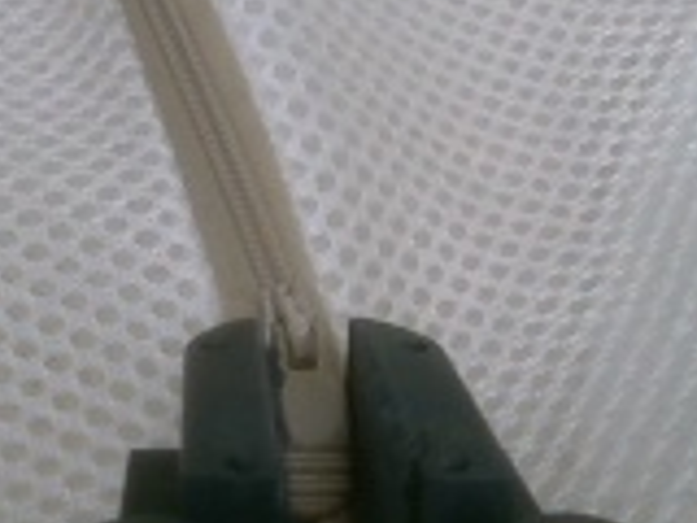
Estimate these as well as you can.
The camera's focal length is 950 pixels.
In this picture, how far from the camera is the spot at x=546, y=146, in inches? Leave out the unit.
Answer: 5.5
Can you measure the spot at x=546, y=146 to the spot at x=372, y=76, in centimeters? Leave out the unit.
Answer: 2.7
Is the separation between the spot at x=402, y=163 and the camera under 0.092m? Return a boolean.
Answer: False
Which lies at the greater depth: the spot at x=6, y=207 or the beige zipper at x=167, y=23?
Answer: beige zipper at x=167, y=23
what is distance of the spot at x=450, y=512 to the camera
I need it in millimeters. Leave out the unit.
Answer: 74
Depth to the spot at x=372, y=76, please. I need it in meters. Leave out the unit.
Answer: 0.140
